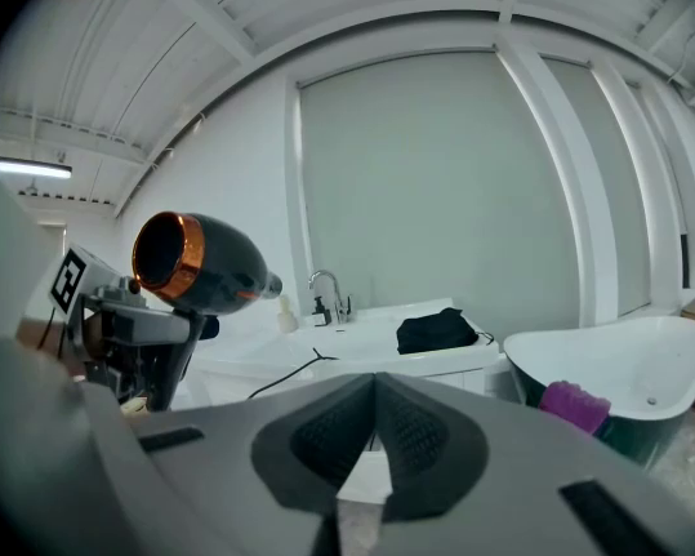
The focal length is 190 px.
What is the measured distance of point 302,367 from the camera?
488 millimetres

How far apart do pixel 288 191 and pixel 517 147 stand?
143.1 centimetres

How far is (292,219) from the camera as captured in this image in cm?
109.5

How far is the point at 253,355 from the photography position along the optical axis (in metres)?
0.708

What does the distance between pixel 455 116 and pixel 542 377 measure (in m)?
1.477

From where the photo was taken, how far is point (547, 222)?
2.469 feet

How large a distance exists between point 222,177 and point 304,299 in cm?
113.9

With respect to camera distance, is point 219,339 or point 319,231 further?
point 219,339

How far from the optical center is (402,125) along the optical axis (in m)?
0.992

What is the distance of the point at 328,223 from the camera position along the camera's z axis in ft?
3.755

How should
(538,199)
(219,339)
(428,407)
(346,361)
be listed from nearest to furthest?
1. (428,407)
2. (346,361)
3. (538,199)
4. (219,339)

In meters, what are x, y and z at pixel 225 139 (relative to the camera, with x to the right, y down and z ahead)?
(-1.027, -1.108, 1.277)

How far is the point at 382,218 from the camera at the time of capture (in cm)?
104.5

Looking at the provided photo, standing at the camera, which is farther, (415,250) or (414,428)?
(415,250)

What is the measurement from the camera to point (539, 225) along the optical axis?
2.529 ft

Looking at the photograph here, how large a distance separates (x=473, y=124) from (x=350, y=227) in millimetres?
1025

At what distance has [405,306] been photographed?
88.7cm

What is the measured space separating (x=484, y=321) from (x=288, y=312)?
1.054 m

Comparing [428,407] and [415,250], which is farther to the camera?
[415,250]

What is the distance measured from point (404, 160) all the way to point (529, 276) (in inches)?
38.56

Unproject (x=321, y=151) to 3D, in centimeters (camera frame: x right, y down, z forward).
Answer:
(-18.6, -83.3, 115.9)

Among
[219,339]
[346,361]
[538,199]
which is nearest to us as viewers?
[346,361]

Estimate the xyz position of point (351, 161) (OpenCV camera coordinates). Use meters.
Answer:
(0.011, -0.715, 1.095)
